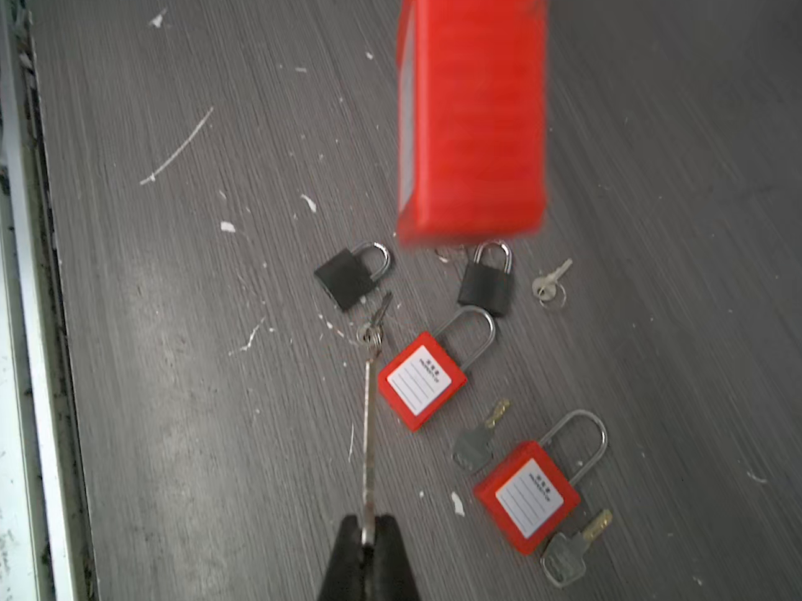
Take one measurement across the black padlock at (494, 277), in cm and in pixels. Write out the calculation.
Physical span ≈ 3.3 cm
Edges: (465, 270), (512, 282)
Apparent span = √((512 − 465)² + (282 − 270)²) = 49 px
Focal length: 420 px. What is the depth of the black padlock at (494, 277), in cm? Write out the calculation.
Depth = focal length × physical span ÷ apparent span = 420 × 3.3 ÷ 49 = 28.3 cm
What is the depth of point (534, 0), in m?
0.061
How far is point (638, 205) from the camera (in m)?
0.314
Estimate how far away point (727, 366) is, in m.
0.282
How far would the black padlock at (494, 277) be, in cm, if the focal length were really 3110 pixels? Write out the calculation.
Depth = focal length × physical span ÷ apparent span = 3110 × 3.3 ÷ 49 = 209.4 cm
